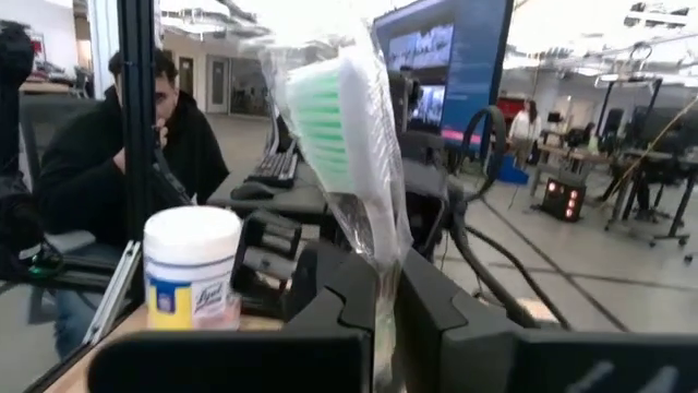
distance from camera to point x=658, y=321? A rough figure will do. About 2.5 m
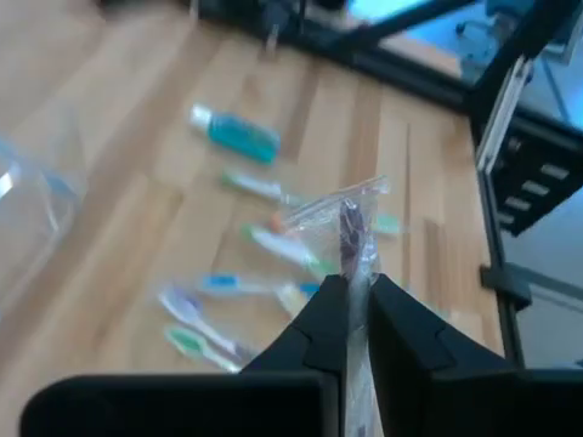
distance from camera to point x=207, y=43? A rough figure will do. About 0.5 m
